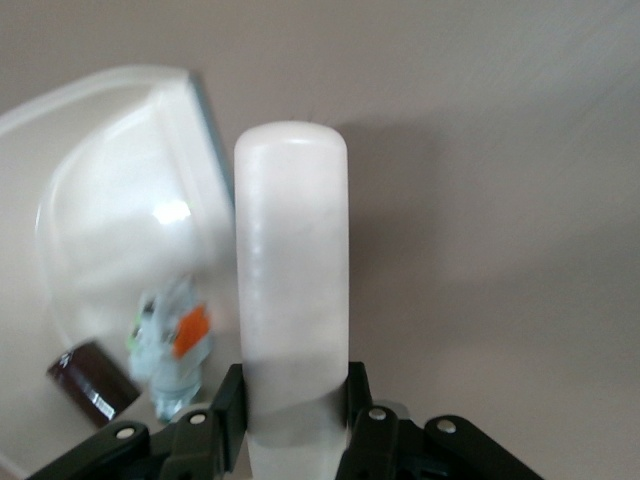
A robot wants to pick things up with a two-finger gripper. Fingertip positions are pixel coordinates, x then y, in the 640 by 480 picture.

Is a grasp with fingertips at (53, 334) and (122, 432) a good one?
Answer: Yes

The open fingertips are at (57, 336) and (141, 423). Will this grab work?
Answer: Yes

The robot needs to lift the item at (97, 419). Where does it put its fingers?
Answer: [[71, 334], [126, 423]]

